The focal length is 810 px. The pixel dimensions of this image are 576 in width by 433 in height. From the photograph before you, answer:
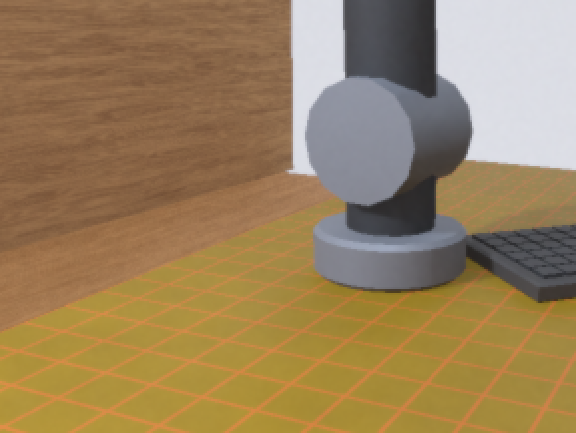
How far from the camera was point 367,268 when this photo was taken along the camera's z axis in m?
0.564

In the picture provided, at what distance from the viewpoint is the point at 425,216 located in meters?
0.585

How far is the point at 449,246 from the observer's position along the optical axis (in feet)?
1.868

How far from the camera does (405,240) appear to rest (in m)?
0.570

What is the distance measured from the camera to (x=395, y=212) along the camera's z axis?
1.885ft

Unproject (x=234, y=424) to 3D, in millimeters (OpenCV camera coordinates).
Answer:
(-24, 99, 399)

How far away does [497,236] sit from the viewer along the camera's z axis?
0.645 m

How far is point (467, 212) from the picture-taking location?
78.8cm

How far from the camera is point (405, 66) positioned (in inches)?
21.68

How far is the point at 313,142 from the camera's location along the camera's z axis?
580 mm
